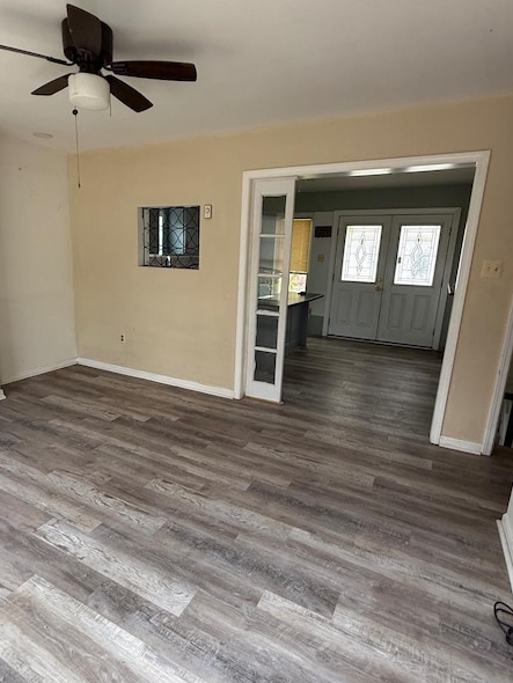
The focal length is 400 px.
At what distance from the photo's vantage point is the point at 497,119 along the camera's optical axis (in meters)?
2.88

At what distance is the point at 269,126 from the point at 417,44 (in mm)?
1513

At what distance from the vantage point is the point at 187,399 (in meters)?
3.92

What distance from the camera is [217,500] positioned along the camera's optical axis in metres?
2.37

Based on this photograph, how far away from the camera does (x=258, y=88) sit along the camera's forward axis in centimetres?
269

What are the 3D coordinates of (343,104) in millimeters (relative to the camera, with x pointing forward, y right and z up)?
(3007, 603, 1713)

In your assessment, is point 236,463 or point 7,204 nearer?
point 236,463

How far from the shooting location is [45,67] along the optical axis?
7.62 feet

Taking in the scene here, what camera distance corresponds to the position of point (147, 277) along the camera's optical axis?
423 centimetres

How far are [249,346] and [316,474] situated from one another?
59.7 inches

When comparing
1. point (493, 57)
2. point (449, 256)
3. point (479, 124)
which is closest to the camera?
point (493, 57)

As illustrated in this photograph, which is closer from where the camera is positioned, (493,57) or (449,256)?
(493,57)

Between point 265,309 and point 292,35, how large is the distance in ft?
7.24

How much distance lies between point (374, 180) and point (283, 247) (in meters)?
2.98

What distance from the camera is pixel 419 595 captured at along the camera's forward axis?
1849 millimetres

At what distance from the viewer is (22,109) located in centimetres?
300

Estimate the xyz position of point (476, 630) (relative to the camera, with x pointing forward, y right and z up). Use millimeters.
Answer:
(1710, 881, -1181)

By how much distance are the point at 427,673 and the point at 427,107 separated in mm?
3287

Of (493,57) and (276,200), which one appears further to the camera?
(276,200)

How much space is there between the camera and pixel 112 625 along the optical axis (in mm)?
1506

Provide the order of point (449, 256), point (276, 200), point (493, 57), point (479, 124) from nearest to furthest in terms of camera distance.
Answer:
point (493, 57) → point (479, 124) → point (276, 200) → point (449, 256)

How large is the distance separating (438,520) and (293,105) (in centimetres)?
294

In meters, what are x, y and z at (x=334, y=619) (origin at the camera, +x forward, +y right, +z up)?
(1.67, 0.31, -1.15)
